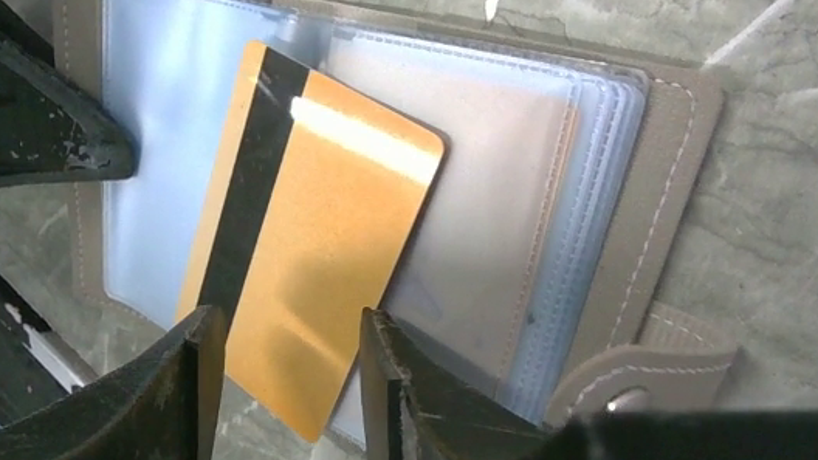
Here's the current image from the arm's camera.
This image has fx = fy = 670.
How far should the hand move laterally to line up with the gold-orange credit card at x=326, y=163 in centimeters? 0.8 cm to the right.
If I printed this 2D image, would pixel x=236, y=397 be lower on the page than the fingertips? Yes.
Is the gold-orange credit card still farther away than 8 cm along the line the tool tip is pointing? No.
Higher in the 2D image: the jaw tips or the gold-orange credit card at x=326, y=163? The gold-orange credit card at x=326, y=163.
